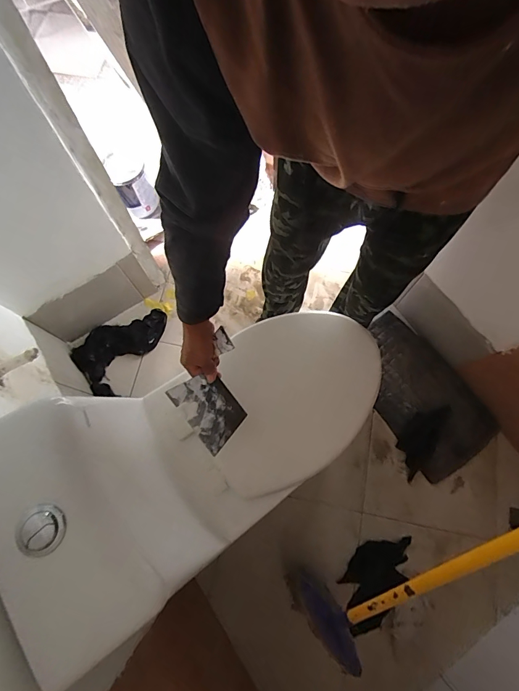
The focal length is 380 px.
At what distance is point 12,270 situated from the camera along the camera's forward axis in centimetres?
105.6

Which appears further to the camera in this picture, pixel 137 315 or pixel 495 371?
pixel 137 315

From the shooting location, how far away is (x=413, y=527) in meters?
1.218

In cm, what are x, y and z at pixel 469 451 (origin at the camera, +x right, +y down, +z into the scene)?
(71.1, 35.8, 129.2)

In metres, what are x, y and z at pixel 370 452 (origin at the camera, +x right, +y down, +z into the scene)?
(0.371, 0.356, 1.274)

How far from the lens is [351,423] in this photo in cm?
86.7

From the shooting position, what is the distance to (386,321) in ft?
4.675

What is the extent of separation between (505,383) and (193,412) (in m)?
0.953

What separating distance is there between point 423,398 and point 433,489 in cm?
29.2

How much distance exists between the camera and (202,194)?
1.337 ft

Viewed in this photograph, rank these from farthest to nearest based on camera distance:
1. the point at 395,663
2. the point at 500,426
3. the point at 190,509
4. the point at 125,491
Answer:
the point at 500,426, the point at 395,663, the point at 190,509, the point at 125,491

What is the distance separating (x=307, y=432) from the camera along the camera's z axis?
33.69 inches

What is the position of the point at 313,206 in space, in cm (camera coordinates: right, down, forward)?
(9.6, -24.5, 65.2)

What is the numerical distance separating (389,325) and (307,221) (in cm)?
83.5

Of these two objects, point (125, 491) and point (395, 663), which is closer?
point (125, 491)

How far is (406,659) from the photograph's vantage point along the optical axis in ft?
3.705

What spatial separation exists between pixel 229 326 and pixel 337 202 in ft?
2.681

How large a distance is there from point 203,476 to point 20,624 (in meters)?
0.382

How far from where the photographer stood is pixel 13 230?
3.349 feet

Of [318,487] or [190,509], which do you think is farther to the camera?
[318,487]

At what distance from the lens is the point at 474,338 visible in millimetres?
1125

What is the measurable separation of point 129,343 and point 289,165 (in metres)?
0.944

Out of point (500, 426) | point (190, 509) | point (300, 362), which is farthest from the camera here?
point (500, 426)
